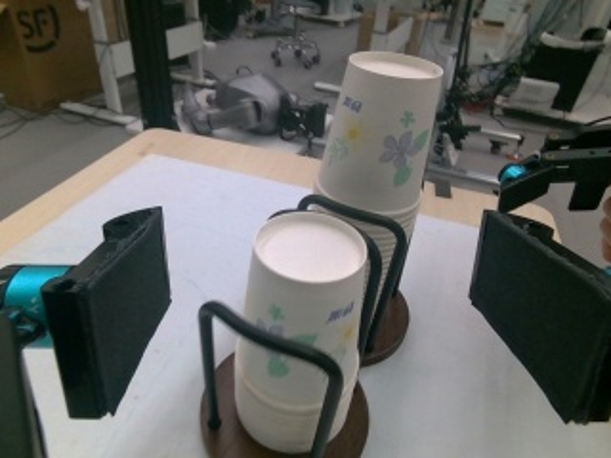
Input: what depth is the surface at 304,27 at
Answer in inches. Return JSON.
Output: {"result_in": 157.2}
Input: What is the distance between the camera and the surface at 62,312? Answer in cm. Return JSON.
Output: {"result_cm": 6.5}
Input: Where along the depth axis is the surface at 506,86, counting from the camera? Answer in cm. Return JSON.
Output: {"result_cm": 269.0}
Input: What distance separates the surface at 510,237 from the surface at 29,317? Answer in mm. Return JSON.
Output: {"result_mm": 99}
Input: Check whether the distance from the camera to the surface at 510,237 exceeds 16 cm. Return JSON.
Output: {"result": false}
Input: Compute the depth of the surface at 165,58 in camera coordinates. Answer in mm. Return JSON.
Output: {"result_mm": 1253}
